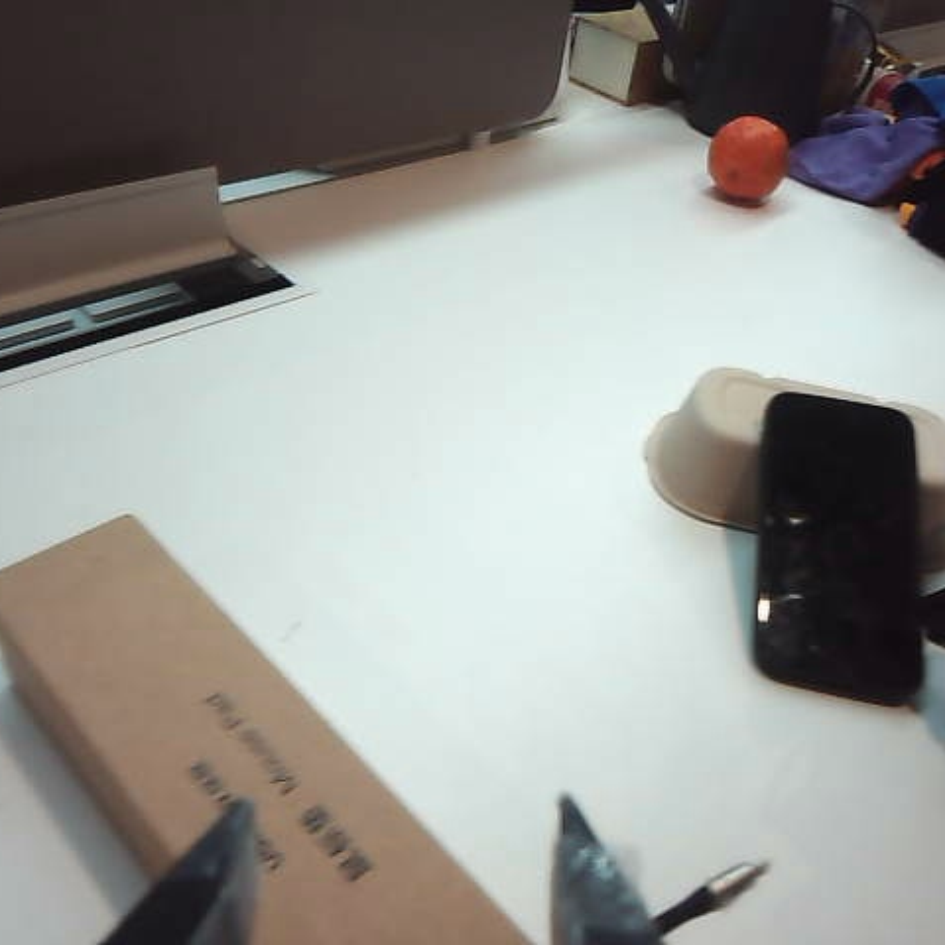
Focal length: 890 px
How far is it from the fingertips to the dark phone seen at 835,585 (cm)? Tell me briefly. 39.9 cm from the fingertips.
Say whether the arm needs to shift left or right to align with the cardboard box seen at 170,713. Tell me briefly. Should be left.
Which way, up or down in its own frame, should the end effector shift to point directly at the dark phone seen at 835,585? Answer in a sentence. In the tool frame, pointing straight at the dark phone seen at 835,585 requires the gripper to move down.
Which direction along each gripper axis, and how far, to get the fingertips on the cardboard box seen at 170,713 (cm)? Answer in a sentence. Move 10.3 cm to the left, 14.4 cm down and 16.6 cm forward.
